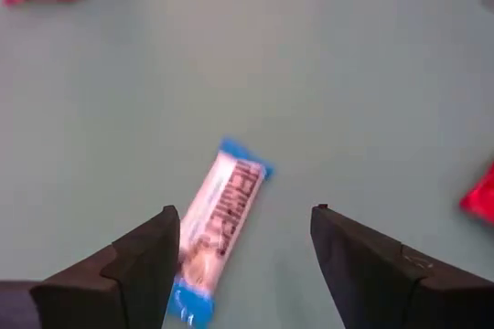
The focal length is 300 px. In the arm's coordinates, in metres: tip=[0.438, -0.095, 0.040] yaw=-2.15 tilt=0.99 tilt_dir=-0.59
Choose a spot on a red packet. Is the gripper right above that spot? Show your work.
Red packet: pixel (487, 200)
Going straight down, the gripper lands at: (241, 254)
Offset right in the picture ≈ 0.123 m
Offset up in the picture ≈ 0.023 m
Picture right, in the arm's axes = (cos(yaw), sin(yaw)) = (cos(-2.15), sin(-2.15)) = (-0.547, -0.837)
Picture up, in the arm's axes = (-sin(yaw), cos(yaw)) = (0.837, -0.547)
Move = offset right × picture right + offset up × picture up = 0.123 × (-0.547, -0.837) + 0.023 × (0.837, -0.547) = (-0.048, -0.116) m
Target = tip + move = (0.438, -0.095) + (-0.048, -0.116) = (0.390, -0.211) m
Distance to move = √((-0.048)² + (-0.116)²) = 0.126 m
Lined up (within 0.02 m)? 0.126 ≥ 0.02, so no
